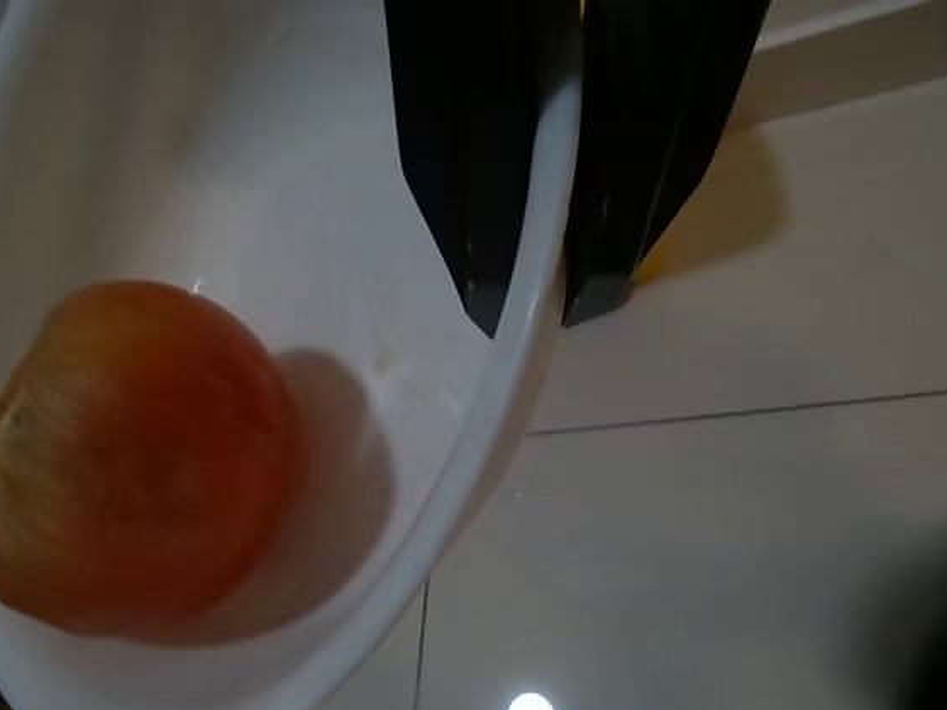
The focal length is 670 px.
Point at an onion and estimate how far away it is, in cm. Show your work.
Location: (127, 454)
Opposite edges: (40, 621), (230, 313)
Size in pixels = √((230 - 40)² + (621 - 313)²) = 362 px
Real size ≈ 6.1 cm
Distance = focal length · real size / size in pixels = 670 · 6.1 / 362 = 11.3 cm
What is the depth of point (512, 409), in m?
0.070
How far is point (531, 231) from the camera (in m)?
0.068
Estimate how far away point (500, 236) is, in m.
0.073
